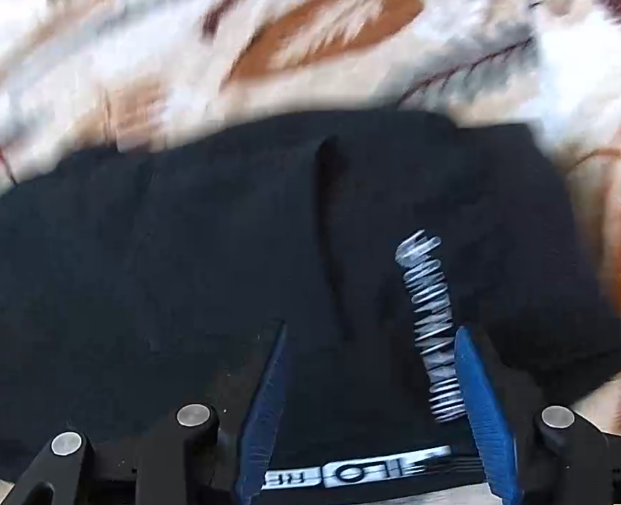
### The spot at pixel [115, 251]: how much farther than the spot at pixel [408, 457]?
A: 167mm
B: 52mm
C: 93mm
B

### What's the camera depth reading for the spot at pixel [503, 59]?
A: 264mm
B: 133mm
A

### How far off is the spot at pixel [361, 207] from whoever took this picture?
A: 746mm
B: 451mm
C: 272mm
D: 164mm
D

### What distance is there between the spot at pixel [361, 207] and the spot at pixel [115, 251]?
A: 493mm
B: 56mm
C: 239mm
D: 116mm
D

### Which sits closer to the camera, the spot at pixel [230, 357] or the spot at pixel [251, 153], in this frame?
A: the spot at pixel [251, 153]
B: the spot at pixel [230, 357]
B

